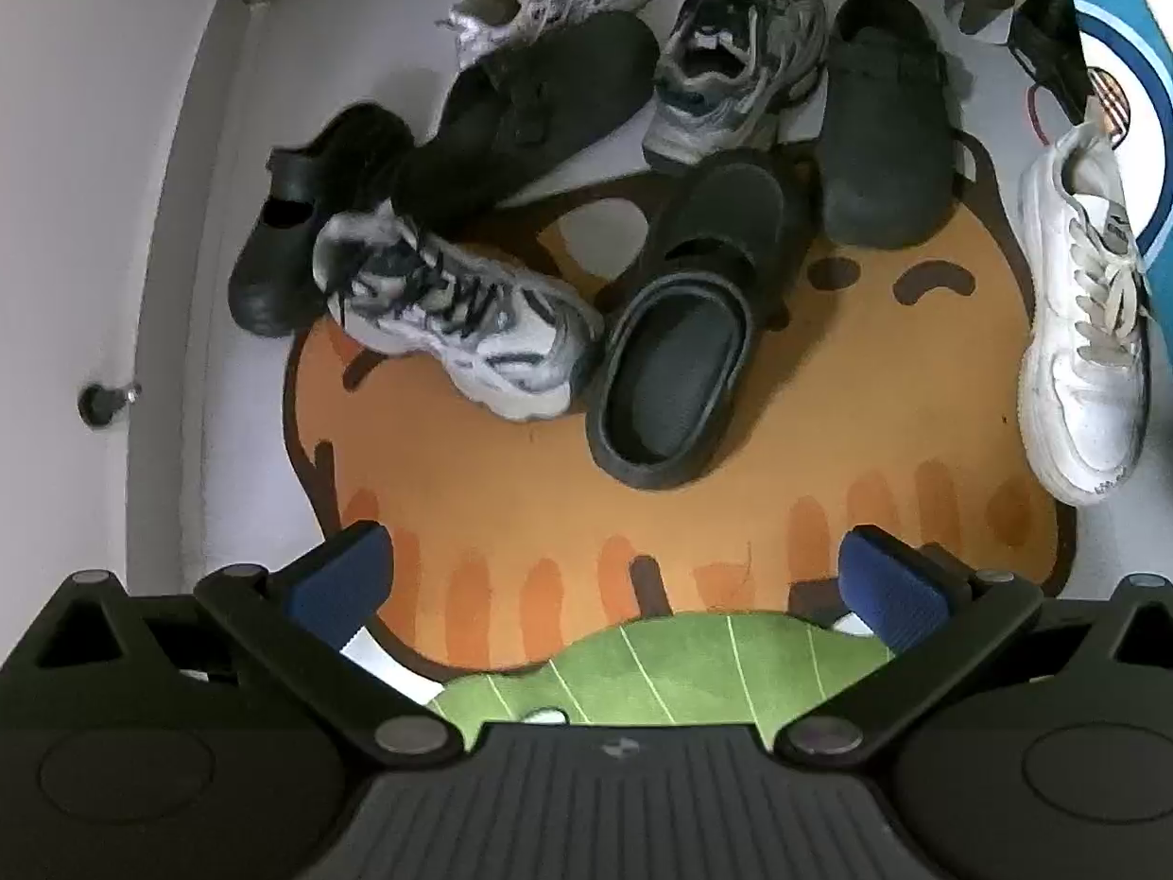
1. If the dark slipper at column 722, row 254 rolls and bumps the white-grey sneaker at column 512, row 336, does the white-grey sneaker at column 512, row 336 get pushed left or right as the camera sees it?
left
2. From the camera's viewpoint, would 'go left of the white patterned sneaker at column 1084, row 361' be a good hint for finding the white-grey sneaker at column 512, row 336?
yes
3. If a tool must reach the white patterned sneaker at column 1084, row 361 from the side not facing the dark slipper, is that right or left, from the camera's view?
right
